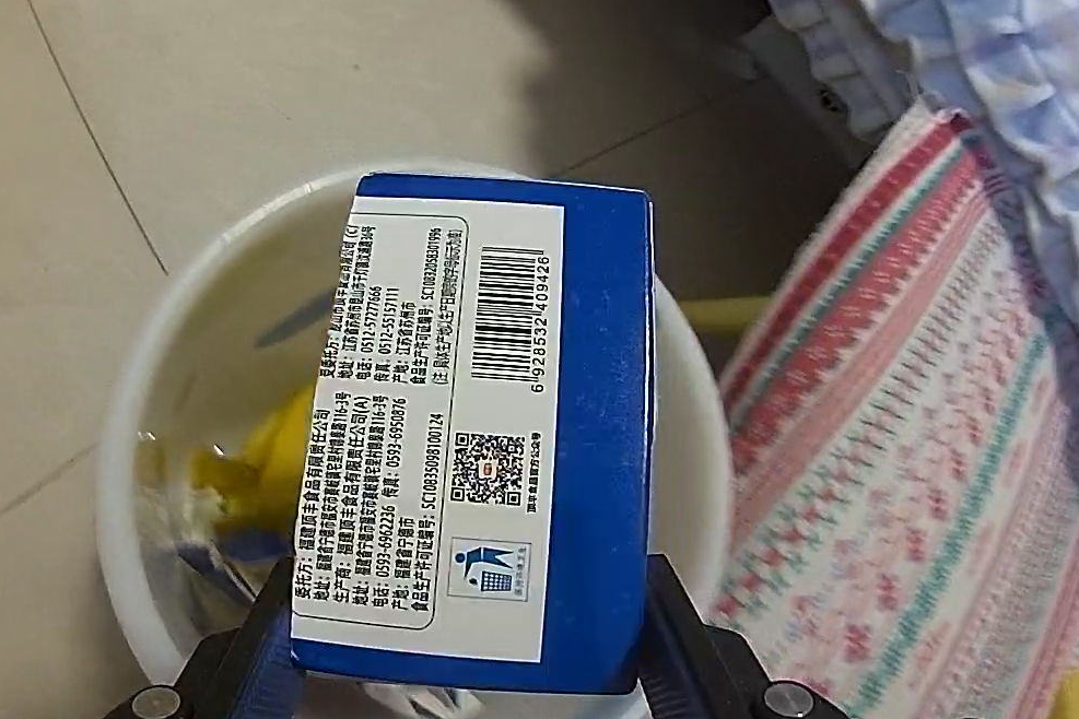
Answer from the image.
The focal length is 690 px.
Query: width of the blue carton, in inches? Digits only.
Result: 2.0
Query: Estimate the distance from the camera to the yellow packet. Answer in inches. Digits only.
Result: 9.8
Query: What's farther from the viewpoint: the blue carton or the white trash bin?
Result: white trash bin
